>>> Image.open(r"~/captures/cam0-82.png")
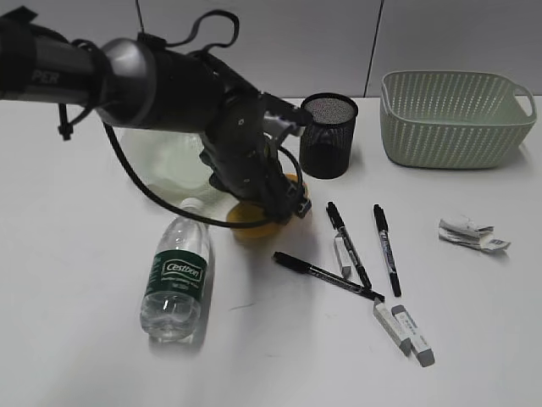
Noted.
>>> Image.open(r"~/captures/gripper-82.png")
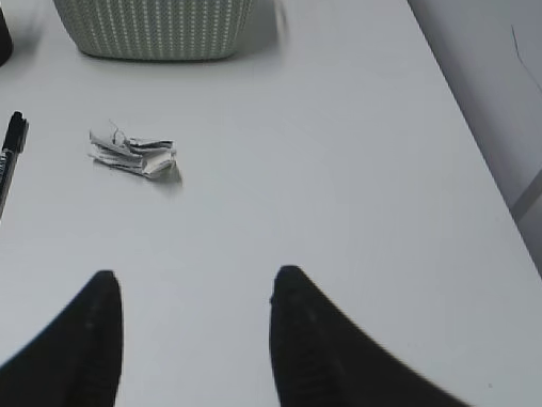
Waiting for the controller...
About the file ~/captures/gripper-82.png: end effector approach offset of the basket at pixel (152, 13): 38.3 cm
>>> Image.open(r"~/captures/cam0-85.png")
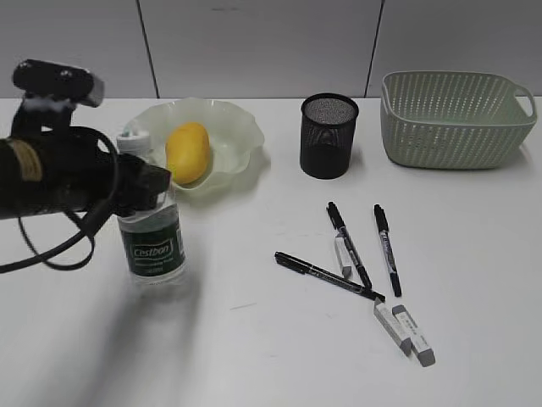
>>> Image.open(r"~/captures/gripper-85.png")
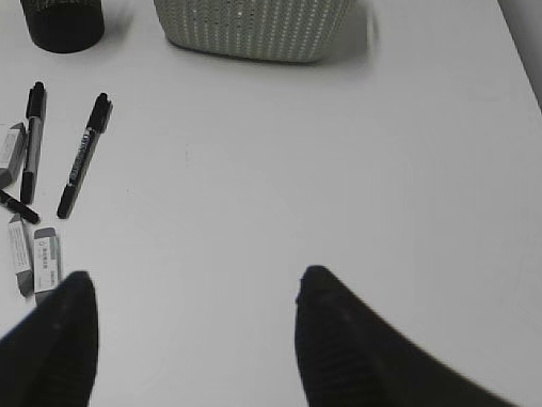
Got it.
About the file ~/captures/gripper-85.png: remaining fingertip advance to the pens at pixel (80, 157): 29.7 cm
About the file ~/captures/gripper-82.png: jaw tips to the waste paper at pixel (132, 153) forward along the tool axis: 28.9 cm
